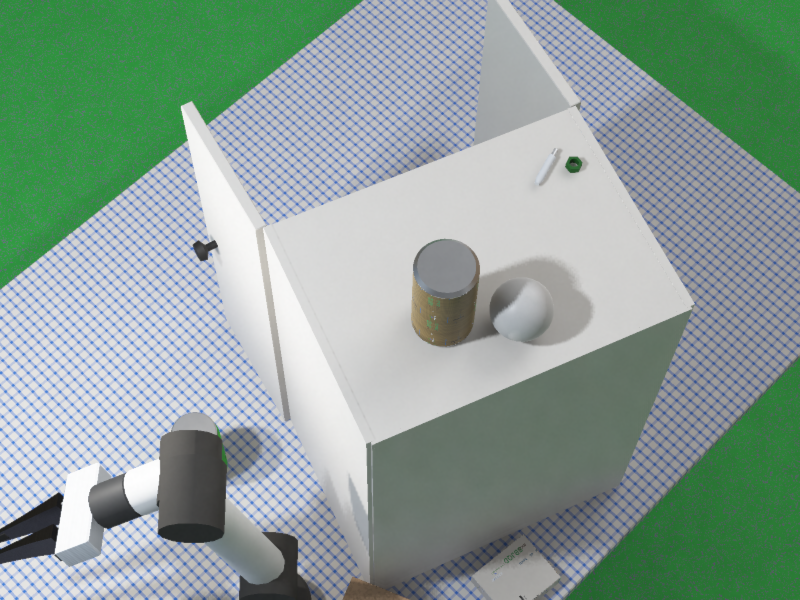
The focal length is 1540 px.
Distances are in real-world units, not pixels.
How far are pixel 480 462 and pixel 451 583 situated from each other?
1.183 ft

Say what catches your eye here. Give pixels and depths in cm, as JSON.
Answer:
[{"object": "ball", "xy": [521, 309], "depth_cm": 155.0}, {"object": "plug", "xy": [546, 167], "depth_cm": 168.8}]

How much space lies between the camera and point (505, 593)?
2029mm

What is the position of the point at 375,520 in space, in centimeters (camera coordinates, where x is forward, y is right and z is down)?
(177.4, -2.8, 25.5)

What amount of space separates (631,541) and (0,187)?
145.7cm

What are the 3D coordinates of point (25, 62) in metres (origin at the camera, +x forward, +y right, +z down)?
(3.297, -0.803, -0.510)

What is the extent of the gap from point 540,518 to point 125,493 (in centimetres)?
62.5

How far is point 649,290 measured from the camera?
1.632 metres

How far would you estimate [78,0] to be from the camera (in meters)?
3.370

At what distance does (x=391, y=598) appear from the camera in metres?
1.986

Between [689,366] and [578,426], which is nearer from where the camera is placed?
[578,426]

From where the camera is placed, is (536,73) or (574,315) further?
(536,73)

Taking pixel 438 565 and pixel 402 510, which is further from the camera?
pixel 438 565

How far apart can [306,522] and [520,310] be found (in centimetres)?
66.9

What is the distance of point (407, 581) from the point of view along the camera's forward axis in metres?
2.063

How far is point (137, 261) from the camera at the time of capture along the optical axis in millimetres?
2272

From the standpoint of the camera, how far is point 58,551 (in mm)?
1725

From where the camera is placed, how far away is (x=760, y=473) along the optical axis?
2902mm
